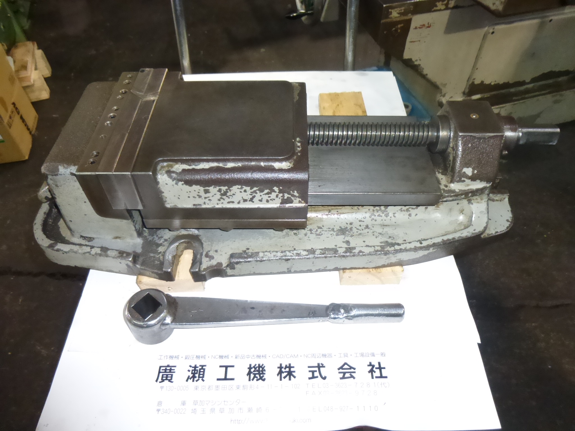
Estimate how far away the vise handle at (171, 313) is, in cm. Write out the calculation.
Edges: (123, 315), (404, 315)
Real span ≈ 28.7 cm
Apparent span = 404 - 123 = 281 px
Focal length ≈ 410 px
Distance from the camera = focal length · real span / apparent span = 410 · 28.7 / 281 = 41.9 cm
